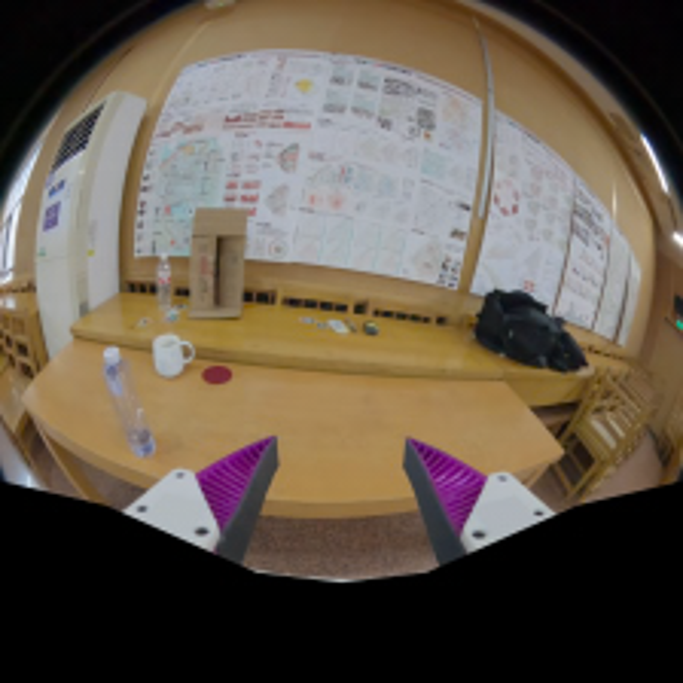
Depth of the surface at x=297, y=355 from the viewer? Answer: 79.7 cm
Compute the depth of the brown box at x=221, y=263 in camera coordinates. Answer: 94.6 cm
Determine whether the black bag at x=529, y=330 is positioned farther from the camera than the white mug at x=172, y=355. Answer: Yep
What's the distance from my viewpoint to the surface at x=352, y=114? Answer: 85.8 cm
